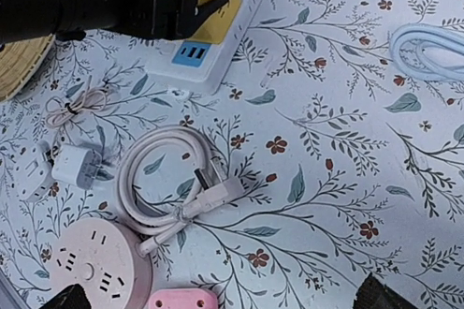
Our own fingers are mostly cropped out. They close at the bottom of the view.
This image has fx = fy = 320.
(1) wrist view, fingers at the yellow cube @ column 213, row 30, up or down?
[a] up
[b] down
Solution: [a]
(2) Measure the sideways offset of the yellow cube @ column 213, row 30 from the jaws. In centimetres, please.
Solution: Left 0.5 cm
(3) distance from camera to the yellow cube @ column 213, row 30?
[a] 3.6 cm
[b] 7.1 cm
[c] 14.2 cm
[d] 28.4 cm
Solution: [d]
